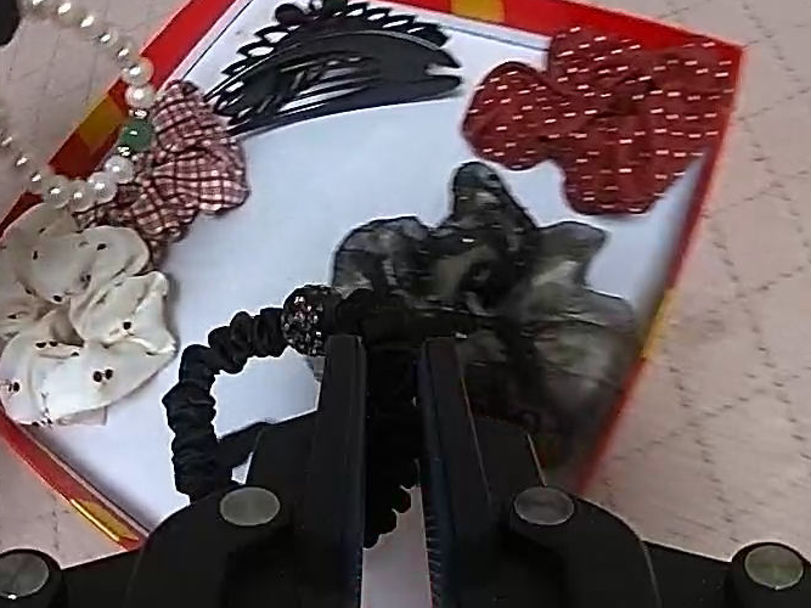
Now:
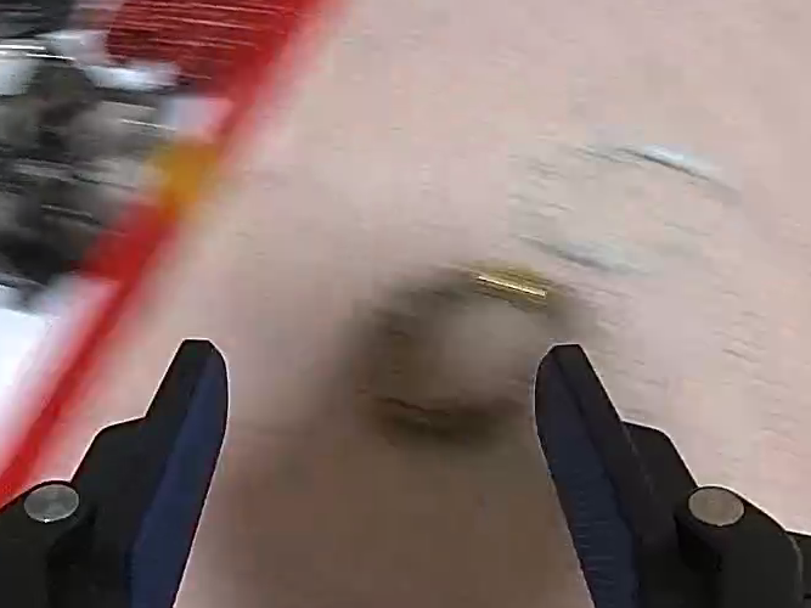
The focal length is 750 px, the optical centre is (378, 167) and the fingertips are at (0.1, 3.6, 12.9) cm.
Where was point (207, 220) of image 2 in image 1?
[660, 371]
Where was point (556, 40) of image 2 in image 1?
out of view
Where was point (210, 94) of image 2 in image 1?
[628, 219]
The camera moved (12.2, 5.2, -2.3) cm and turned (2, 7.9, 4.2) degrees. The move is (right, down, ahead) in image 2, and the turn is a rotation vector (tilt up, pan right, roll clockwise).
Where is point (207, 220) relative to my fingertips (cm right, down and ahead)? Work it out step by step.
Same point in image 1: (660, 371)
Lens distortion: significant, but it mostly cancels in the depth
Corrected for the turn = (660, 371) rotated by (-2, -7.9, -4.2) degrees = (564, 373)
Parallax in x = 564 - 207 = 357 px
Pixels from centre = 564 - 378 = 186 px
Depth = (focal length · move right - pixels from centre · move ahead) / parallax = (750 · 12.2 - 186 · (-2.3)) / 357 = (9150 - (-427.8)) / 357 = 9577.8 / 357 = 26.8 cm
Right of the camera ≈ -6.3 cm
Down from the camera ≈ 1.9 cm
From the fingertips = (right, down, depth) - fingertips = (-6.3, 1.9, 26.8) - (0.1, 3.6, 12.9) = (-6.4, -1.7, 13.9) cm
Would the fingertips close on that exact spot? no
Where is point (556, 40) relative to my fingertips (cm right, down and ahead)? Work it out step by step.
Same point in image 1: out of view, so can't triangulate
Depth by eye ≈ 29.0 cm
Right of the camera ≈ 7.1 cm
Down from the camera ≈ -5.1 cm
From the fingertips = (right, down, depth) - fingertips = (7.1, -5.1, 29.0) - (0.1, 3.6, 12.9) = (7.0, -8.7, 16.1) cm
Would the fingertips close on that exact spot? no
